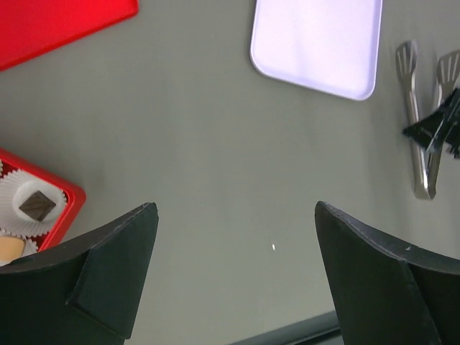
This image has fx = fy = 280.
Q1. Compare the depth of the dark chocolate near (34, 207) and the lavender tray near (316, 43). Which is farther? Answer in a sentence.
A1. Depth comparison of the dark chocolate near (34, 207) and the lavender tray near (316, 43): the farther is the lavender tray.

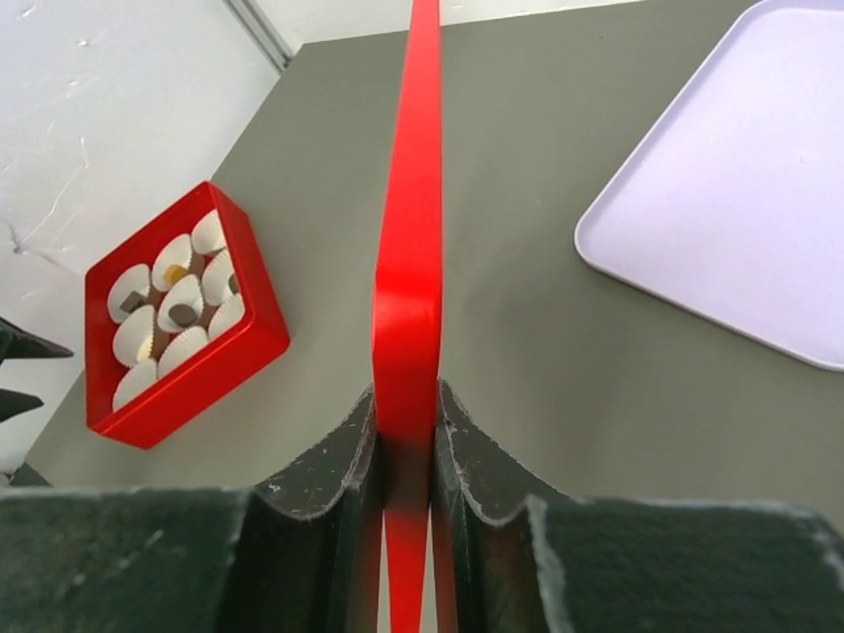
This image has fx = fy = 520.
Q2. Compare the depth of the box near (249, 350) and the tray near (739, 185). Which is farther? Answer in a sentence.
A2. Depth comparison of the box near (249, 350) and the tray near (739, 185): the farther is the box.

